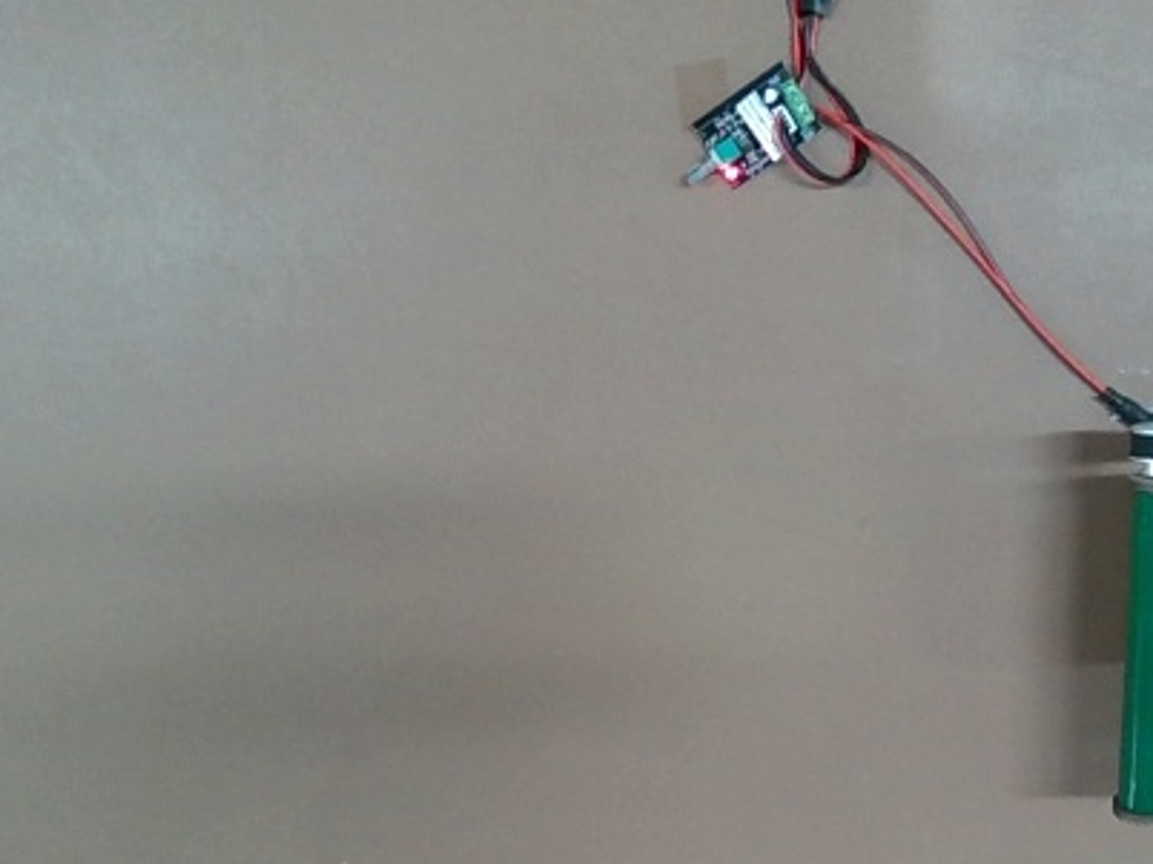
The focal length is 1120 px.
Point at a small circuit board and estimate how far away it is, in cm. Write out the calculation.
Location: (767, 116)
Opposite edges: (689, 173), (803, 95)
Span in the image = sqrt((803 - 689)^2 + (173 - 95)^2) = 138 px
Physical span: about 6.2 cm
Depth = focal length * physical span / span in the image = 1120 * 6.2 / 138 = 50.3 cm
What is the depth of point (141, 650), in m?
0.58
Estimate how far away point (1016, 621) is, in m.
0.56
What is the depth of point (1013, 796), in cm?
57.7
